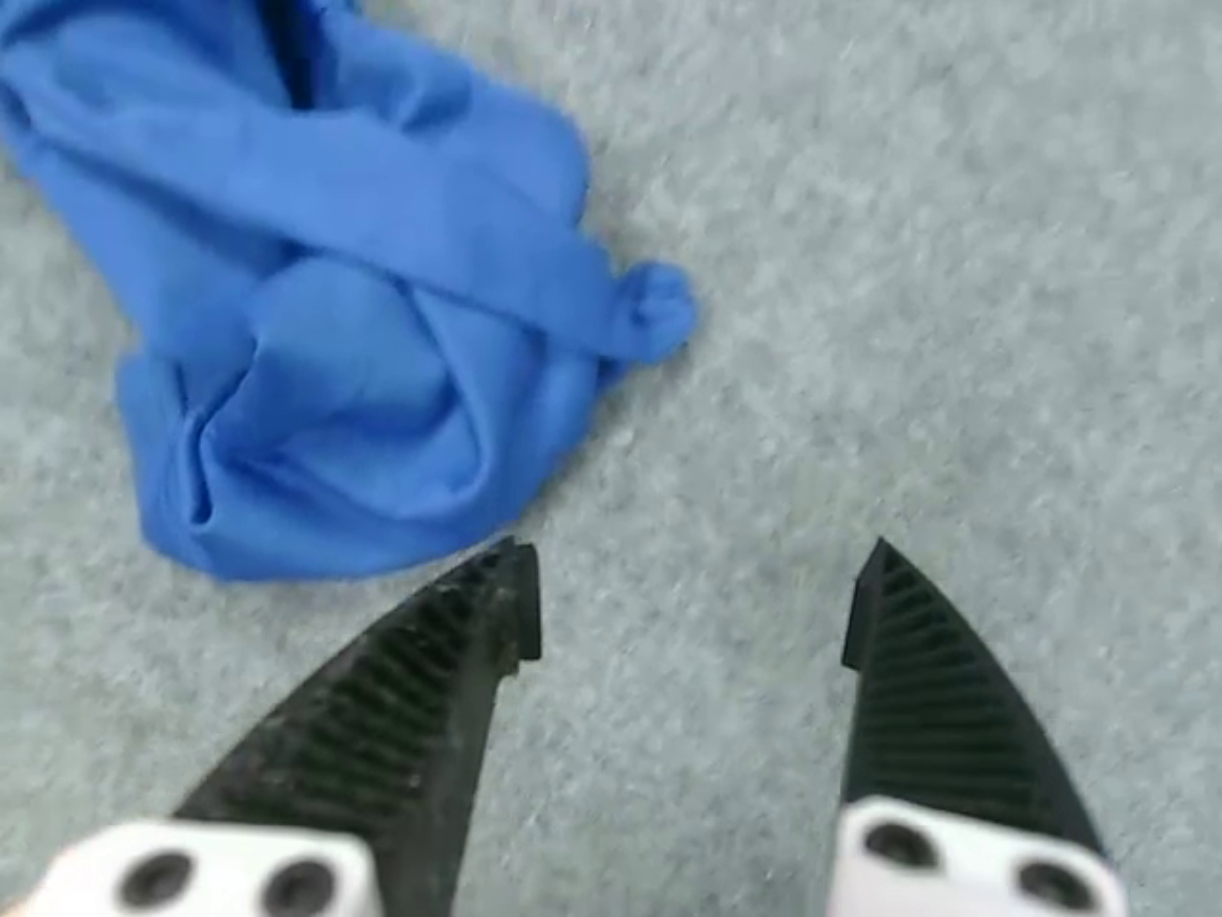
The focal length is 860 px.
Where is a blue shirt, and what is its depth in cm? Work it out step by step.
Pixel: (363, 344)
Endpoints: (124, 313), (585, 148)
Apparent span = sqrt((585 - 124)^2 + (313 - 148)^2) = 490 px
True span: about 13.1 cm
Distance = focal length * true span / apparent span = 860 * 13.1 / 490 = 23.0 cm
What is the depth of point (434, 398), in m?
0.225
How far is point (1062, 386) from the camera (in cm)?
31.5
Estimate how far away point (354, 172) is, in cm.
22.1
